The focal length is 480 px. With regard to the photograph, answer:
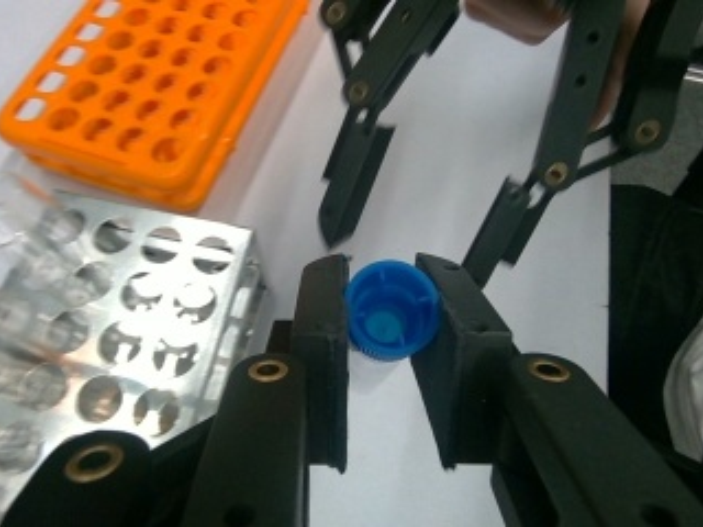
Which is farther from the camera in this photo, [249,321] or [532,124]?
[532,124]

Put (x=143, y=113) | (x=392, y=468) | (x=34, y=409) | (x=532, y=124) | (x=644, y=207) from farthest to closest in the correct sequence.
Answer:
(x=644, y=207) → (x=532, y=124) → (x=143, y=113) → (x=392, y=468) → (x=34, y=409)

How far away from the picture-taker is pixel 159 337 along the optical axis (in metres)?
0.196

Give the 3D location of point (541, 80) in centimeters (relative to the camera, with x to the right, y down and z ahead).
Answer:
(14.3, -13.8, 36.2)

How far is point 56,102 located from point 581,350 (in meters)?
0.341

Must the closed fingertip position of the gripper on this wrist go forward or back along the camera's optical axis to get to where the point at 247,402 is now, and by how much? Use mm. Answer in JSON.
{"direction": "back", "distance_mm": 49}

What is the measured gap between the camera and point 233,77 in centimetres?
28.8

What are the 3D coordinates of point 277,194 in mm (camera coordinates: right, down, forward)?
(-49, -45, 312)

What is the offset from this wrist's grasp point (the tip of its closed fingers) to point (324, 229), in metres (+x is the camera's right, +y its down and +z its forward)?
(-0.015, -0.018, 0.039)

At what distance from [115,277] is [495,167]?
247 mm

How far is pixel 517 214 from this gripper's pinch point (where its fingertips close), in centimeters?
5.1

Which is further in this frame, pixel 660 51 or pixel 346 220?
pixel 346 220

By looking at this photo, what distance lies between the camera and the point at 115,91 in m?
0.280

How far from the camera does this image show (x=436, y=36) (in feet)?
0.471

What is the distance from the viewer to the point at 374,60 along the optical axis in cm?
13.7

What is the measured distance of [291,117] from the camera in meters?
0.338

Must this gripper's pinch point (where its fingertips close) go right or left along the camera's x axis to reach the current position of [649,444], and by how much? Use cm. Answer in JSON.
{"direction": "right", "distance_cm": 3.0}

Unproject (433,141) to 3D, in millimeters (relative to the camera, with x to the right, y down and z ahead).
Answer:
(57, -85, 335)

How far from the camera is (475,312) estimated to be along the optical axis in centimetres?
8.3

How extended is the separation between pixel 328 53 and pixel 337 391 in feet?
1.114

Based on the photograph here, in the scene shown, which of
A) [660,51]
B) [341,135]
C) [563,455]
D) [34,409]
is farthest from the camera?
[34,409]

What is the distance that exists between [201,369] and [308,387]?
130 millimetres

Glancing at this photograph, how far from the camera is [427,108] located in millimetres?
346

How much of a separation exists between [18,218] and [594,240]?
1.030 feet

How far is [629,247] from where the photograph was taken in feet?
1.395

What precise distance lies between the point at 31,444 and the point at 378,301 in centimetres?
16.3

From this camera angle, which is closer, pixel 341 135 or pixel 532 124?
pixel 341 135
